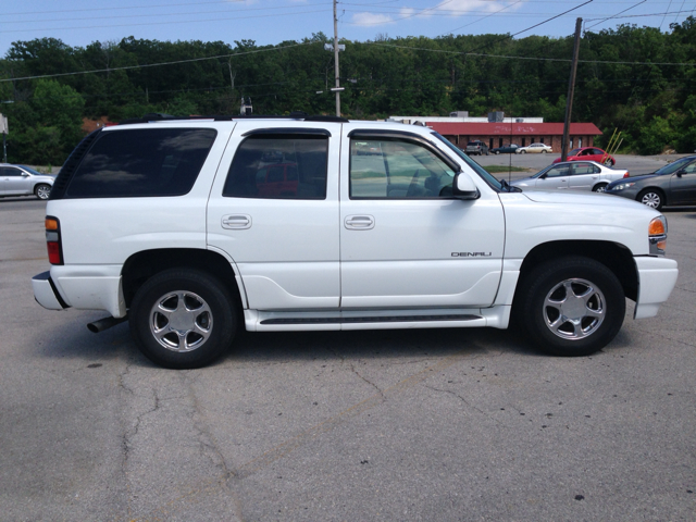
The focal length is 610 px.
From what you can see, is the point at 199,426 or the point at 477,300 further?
the point at 477,300

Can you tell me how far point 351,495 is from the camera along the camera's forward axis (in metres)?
3.11

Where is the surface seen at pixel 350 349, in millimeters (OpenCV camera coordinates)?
(25, 809, 5523)

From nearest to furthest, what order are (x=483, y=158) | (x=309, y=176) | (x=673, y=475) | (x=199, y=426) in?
(x=673, y=475) < (x=199, y=426) < (x=309, y=176) < (x=483, y=158)

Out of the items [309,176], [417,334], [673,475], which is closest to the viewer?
[673,475]

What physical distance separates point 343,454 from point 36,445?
1899mm

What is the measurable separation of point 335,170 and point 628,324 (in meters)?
3.51

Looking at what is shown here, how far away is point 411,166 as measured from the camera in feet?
16.6

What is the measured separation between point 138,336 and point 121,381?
14.7 inches

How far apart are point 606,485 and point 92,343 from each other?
4690mm

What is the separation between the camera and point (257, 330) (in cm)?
498

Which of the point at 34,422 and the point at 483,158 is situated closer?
the point at 34,422

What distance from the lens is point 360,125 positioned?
5113 millimetres

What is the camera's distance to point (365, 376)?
4824mm

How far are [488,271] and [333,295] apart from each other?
1291 mm

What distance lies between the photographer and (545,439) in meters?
3.67

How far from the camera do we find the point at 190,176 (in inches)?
193

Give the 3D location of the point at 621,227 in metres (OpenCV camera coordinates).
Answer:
(2.27, -0.28, 5.02)

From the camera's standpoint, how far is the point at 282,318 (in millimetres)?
5043

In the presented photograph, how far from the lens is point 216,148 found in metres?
4.96

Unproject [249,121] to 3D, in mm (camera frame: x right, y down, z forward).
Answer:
(-835, -1186, 5137)

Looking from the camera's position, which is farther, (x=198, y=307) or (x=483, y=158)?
(x=483, y=158)

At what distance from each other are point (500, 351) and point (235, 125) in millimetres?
3018
